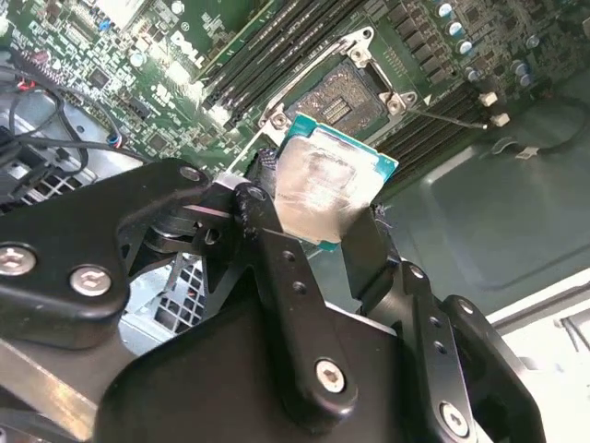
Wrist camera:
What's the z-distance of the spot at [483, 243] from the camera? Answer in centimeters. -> 22.5cm.
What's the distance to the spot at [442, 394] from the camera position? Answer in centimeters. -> 7.0cm.
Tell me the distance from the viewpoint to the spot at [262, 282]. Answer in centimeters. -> 8.0cm.
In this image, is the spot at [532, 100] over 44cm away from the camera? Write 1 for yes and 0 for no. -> 0
